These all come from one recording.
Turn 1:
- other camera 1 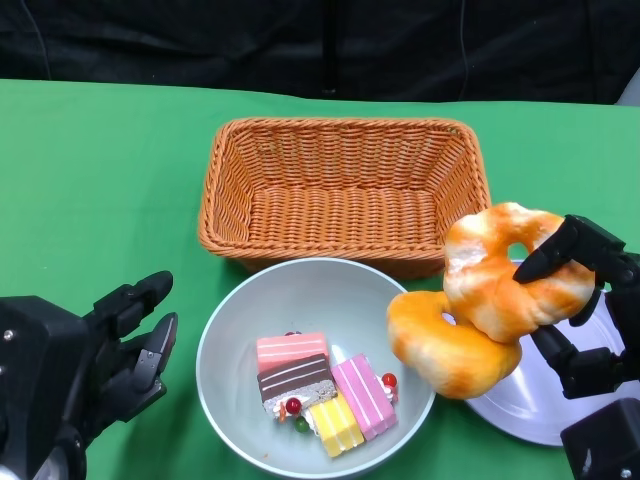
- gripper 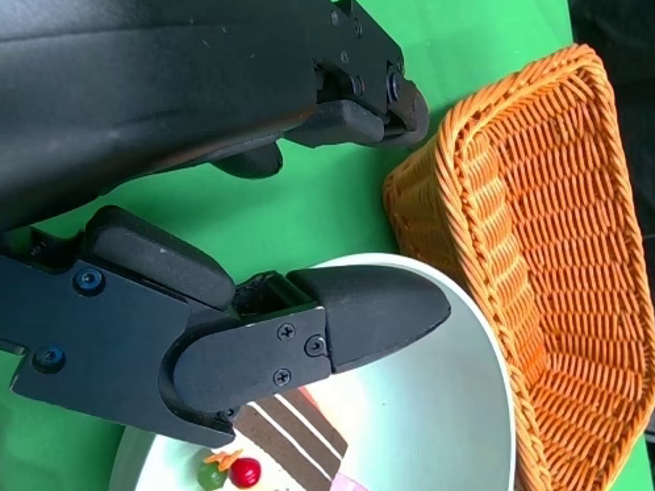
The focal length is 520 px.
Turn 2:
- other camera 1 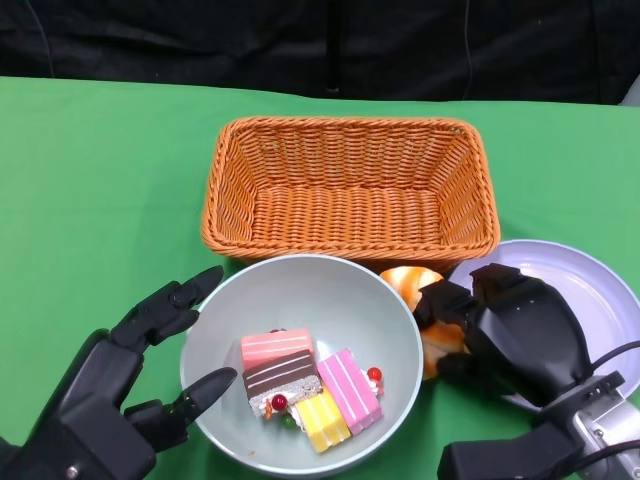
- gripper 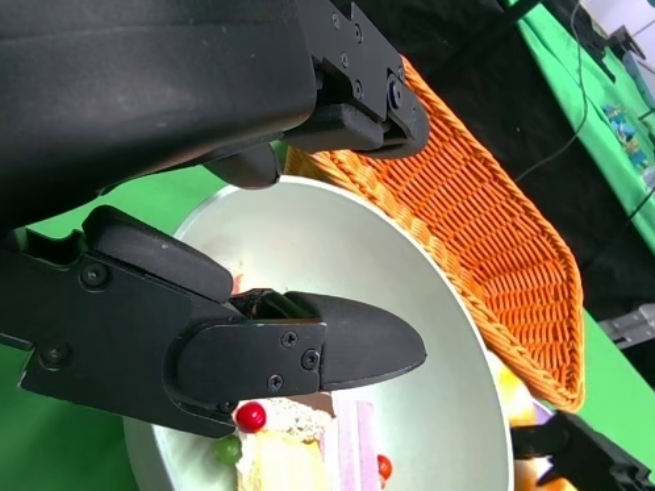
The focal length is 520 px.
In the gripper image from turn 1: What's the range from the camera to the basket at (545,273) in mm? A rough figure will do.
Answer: 421 mm.
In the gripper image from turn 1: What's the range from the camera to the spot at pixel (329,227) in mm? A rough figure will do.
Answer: 311 mm.
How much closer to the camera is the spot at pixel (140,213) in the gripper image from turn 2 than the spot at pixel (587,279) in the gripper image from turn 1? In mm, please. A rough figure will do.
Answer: 104 mm.
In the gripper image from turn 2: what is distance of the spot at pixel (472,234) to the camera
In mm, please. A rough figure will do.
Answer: 481 mm.
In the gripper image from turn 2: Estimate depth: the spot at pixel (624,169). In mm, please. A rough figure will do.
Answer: 877 mm.
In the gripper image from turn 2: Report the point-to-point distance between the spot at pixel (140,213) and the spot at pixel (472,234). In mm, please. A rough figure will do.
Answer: 303 mm.
